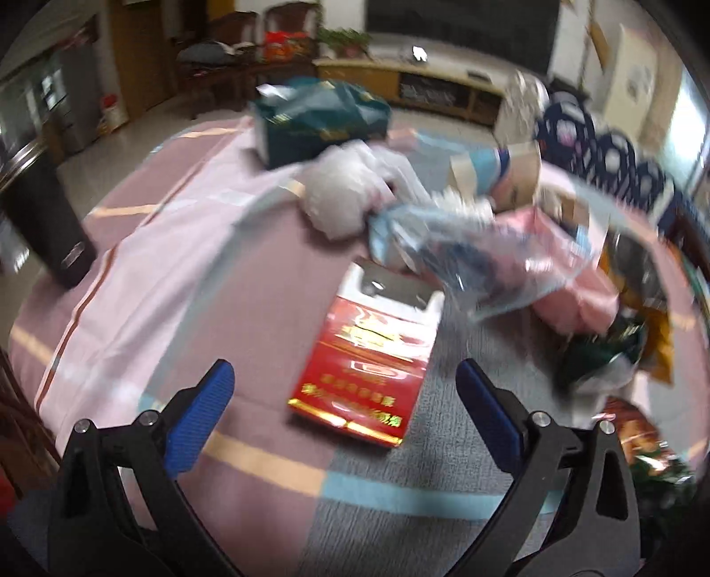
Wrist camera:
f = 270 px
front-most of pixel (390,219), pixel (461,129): Pixel (390,219).
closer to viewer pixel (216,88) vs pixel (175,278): Pixel (175,278).
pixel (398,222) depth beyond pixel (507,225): 0.031 meters.
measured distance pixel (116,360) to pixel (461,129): 2.222 meters.
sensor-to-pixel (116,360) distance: 0.125 meters.
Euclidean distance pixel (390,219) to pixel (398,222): 0.008 meters.
